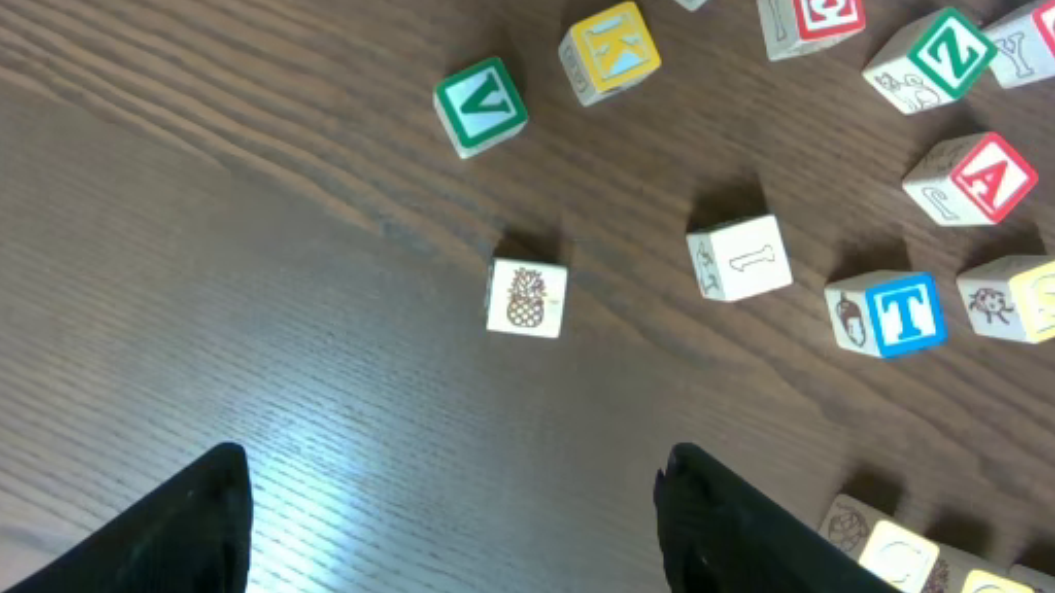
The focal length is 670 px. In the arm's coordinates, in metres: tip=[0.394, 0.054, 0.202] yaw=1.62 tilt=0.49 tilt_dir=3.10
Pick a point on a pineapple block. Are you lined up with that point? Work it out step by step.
Pineapple block: at (524, 291)
Spot straight below the gripper: (425, 335)
Offset right in the picture ≈ 0.039 m
Offset up in the picture ≈ 0.021 m
Picture right, in the arm's axes = (cos(yaw), sin(yaw)) = (cos(1.62), sin(1.62)) = (-0.049, 0.999)
Picture up, in the arm's axes = (-sin(yaw), cos(yaw)) = (-0.999, -0.049)
Move = offset right × picture right + offset up × picture up = 0.039 × (-0.049, 0.999) + 0.021 × (-0.999, -0.049) = (-0.023, 0.038) m
Goal = tip + move = (0.394, 0.054) + (-0.023, 0.038) = (0.371, 0.092) m
Distance to move = √((-0.023)² + 0.038²) = 0.044 m
Lined up (within 0.02 m)? 0.044 ≥ 0.02, so no
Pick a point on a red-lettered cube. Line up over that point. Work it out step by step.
Red-lettered cube: at (808, 7)
Spot straight below the gripper: (425, 335)
Offset right in the picture ≈ 0.159 m
Offset up in the picture ≈ 0.140 m
Picture right, in the arm's axes = (cos(yaw), sin(yaw)) = (cos(1.62), sin(1.62)) = (-0.049, 0.999)
Picture up, in the arm's axes = (-sin(yaw), cos(yaw)) = (-0.999, -0.049)
Move = offset right × picture right + offset up × picture up = 0.159 × (-0.049, 0.999) + 0.140 × (-0.999, -0.049) = (-0.148, 0.152) m
Goal = tip + move = (0.394, 0.054) + (-0.148, 0.152) = (0.246, 0.206) m
Distance to move = √((-0.148)² + 0.152²) = 0.212 m
Lined up to begin with (within 0.02 m)? 0.212 ≥ 0.02, so no
